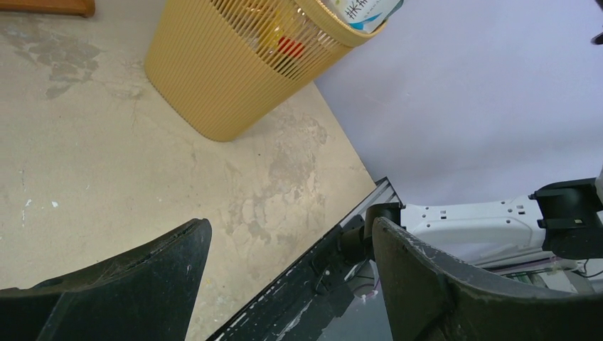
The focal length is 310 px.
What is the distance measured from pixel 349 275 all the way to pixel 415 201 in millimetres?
350

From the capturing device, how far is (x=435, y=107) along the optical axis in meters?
0.725

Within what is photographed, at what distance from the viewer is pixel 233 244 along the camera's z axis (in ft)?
1.533

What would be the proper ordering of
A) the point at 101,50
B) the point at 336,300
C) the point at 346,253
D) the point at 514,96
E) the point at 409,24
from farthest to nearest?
the point at 409,24 > the point at 514,96 > the point at 346,253 > the point at 336,300 > the point at 101,50

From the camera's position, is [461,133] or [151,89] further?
[461,133]

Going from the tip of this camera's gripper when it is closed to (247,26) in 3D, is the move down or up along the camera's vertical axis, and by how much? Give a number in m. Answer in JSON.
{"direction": "up", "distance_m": 0.192}

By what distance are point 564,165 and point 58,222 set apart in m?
0.867

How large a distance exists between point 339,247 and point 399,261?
50.2cm

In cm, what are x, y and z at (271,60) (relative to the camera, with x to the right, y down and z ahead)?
(-4.1, -13.7, 36.9)

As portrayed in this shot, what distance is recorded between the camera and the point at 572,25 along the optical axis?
55.0 centimetres

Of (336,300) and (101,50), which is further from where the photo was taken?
(336,300)

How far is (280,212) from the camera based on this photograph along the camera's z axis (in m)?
0.556

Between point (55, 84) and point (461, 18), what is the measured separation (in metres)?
0.725

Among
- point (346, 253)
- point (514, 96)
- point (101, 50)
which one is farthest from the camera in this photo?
point (514, 96)

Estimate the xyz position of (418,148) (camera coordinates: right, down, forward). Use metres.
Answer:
(0.288, -0.064, 0.782)

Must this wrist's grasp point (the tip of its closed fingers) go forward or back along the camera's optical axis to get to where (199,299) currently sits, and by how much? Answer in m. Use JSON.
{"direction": "forward", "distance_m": 0.253}

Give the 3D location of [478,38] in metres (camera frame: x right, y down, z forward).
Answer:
(0.360, -0.283, 0.631)

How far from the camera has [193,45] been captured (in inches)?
15.71

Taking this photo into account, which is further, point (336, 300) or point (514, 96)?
point (514, 96)

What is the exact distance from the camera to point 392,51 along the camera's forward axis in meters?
0.735

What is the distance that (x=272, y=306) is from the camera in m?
0.463

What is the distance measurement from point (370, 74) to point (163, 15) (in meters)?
0.519

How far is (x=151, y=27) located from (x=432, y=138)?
0.648 m

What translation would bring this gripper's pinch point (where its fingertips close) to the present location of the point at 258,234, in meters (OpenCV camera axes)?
(-0.071, 0.077, 0.356)

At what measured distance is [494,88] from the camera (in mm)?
646

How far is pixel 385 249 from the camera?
0.410 ft

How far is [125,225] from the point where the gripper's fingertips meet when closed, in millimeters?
320
